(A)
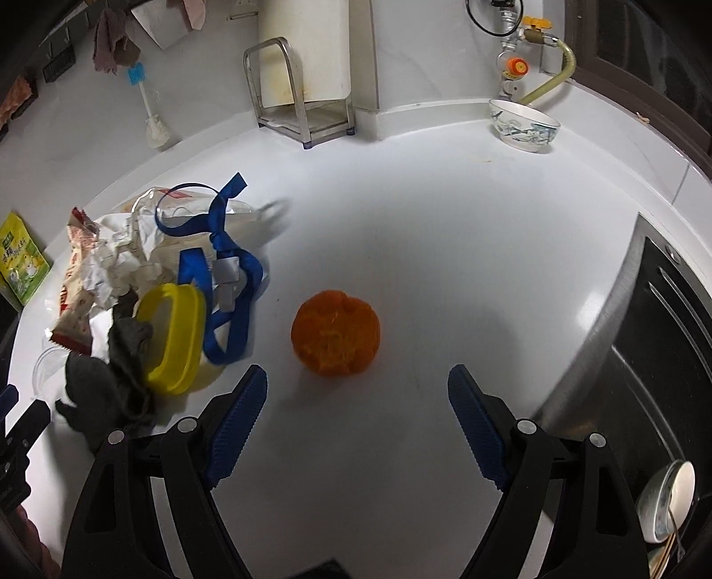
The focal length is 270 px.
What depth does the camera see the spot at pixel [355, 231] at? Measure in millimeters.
213 millimeters.
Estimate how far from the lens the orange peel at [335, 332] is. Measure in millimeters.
129 millimeters.
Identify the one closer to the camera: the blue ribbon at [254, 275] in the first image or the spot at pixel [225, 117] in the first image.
The blue ribbon at [254, 275] in the first image.
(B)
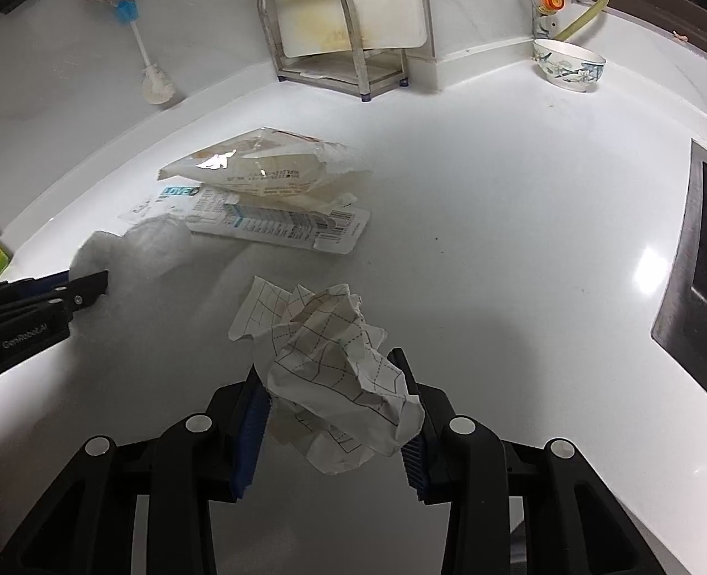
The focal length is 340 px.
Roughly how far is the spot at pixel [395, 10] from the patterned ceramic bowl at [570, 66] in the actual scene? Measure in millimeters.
264 millimeters.
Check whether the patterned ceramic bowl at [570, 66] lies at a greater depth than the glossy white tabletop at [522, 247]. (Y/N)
Y.
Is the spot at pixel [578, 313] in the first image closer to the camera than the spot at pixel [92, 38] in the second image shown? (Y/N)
Y.
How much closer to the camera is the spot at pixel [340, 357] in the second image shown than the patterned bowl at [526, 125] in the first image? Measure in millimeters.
176 millimeters.
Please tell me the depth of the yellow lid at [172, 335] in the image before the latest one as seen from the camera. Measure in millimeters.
124 millimeters.
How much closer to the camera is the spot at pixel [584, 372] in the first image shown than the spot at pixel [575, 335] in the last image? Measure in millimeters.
38 millimeters.
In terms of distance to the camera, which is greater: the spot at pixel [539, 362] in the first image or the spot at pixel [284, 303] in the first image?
The spot at pixel [284, 303] in the first image.
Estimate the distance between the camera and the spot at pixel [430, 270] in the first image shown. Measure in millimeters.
183 millimeters.
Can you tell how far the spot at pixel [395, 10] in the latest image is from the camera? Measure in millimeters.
264 millimeters.
